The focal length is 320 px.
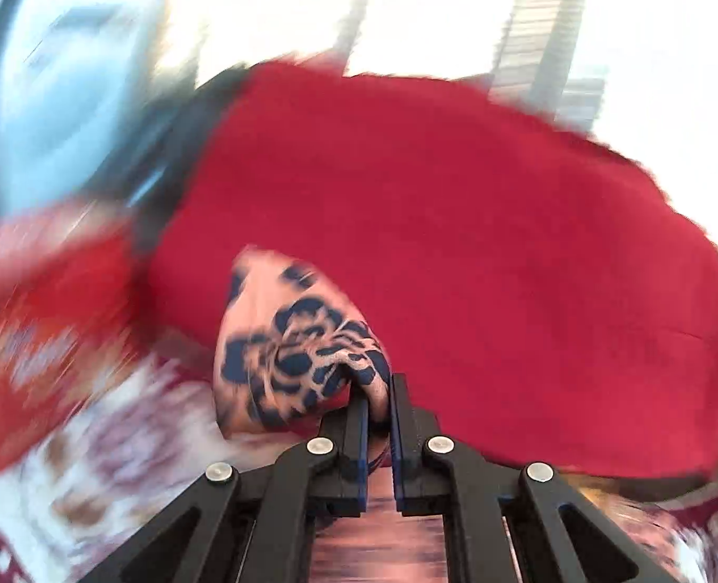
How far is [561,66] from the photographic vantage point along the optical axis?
0.466 m

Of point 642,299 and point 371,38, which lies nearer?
point 642,299

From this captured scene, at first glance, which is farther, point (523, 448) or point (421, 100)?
point (421, 100)

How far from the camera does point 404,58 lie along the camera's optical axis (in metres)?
0.565

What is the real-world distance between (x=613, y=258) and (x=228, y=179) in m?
0.616

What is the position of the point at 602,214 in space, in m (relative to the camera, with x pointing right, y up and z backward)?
(0.388, 0.127, -0.397)

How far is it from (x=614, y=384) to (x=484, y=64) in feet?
2.177

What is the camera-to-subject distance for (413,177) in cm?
43.2

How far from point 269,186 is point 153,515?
0.441 meters

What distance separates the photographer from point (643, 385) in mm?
355

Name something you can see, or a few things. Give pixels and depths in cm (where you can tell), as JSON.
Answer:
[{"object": "red blanket", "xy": [480, 254], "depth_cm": 41.1}, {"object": "orange floral garment", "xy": [291, 354]}]

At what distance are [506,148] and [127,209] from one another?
2.290 feet

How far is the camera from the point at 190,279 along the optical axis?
1.373ft

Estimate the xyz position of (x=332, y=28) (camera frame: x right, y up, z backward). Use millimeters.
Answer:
(-68, 605, -556)

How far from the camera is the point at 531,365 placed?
0.385 metres

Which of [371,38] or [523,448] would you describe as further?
[371,38]

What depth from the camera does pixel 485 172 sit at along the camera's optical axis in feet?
1.397

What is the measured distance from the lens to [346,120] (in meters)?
0.455
